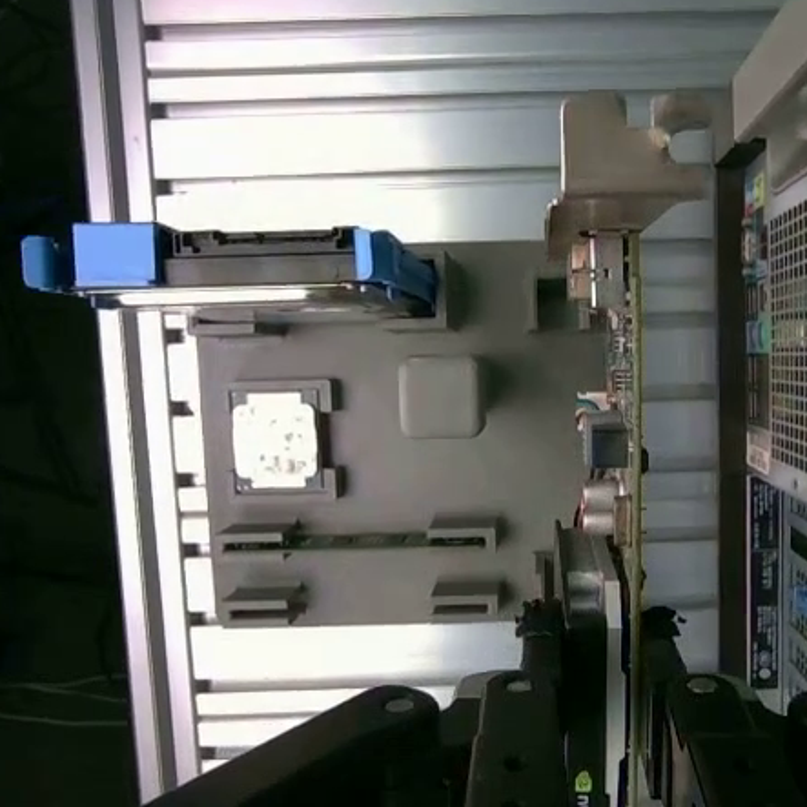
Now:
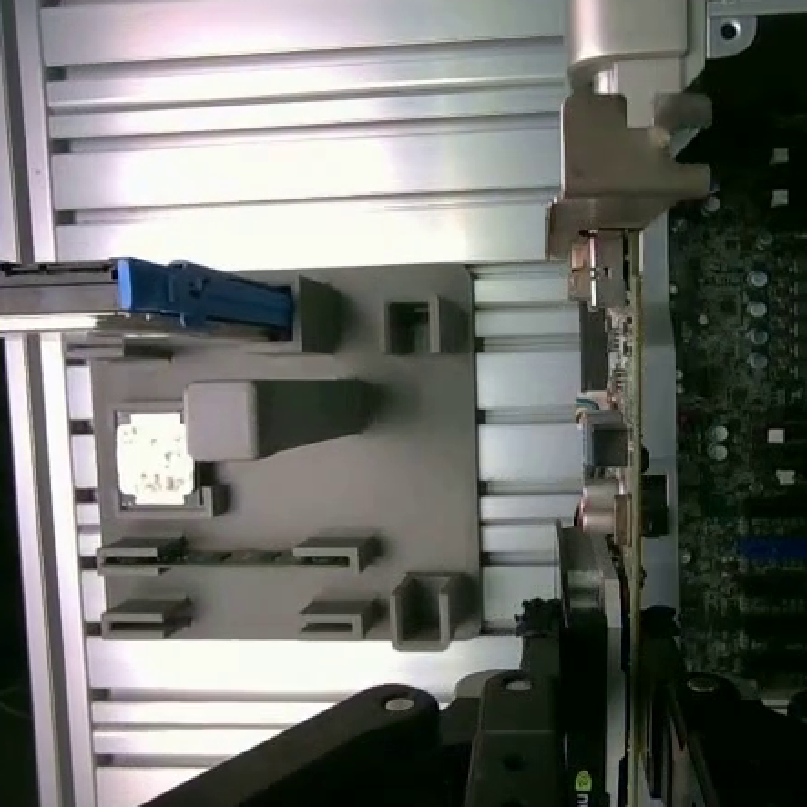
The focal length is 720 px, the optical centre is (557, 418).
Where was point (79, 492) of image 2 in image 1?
[179, 477]
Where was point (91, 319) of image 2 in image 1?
[303, 291]
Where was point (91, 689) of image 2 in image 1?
[195, 680]
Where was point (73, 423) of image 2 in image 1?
[173, 404]
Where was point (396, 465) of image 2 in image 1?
[522, 444]
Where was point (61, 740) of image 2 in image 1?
[162, 732]
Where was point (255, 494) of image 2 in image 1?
[373, 477]
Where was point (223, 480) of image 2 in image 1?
[339, 462]
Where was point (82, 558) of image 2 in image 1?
[185, 545]
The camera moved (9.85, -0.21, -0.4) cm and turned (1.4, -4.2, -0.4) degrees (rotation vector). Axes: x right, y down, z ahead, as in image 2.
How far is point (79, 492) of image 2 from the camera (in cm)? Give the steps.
Same point in image 1: (179, 477)
Lens distortion: small
Corrected for the turn = (179, 477) rotated by (-1.4, 4.2, 0.4) degrees = (243, 490)
Disparity in x = 243 - 79 = 164 px
Pixels from centre = 243 - 557 = -314 px
Depth = (focal length * move right - pixels from centre * move ahead) / disparity = (720 * 9.85 - (-314) * (-0.4)) / 164 = (7092 - 125.6) / 164 = 6966.4 / 164 = 42.5 cm
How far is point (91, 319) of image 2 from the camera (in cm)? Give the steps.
Same point in image 1: (303, 291)
Lens distortion: small
Corrected for the turn = (303, 291) rotated by (-1.4, 4.2, 0.4) degrees = (363, 310)
Disparity in x = 363 - 91 = 272 px
Pixels from centre = 363 - 557 = -194 px
Depth = (focal length * move right - pixels from centre * move ahead) / disparity = (720 * 9.85 - (-194) * (-0.4)) / 272 = (7092 - 77.6) / 272 = 7014.4 / 272 = 25.8 cm
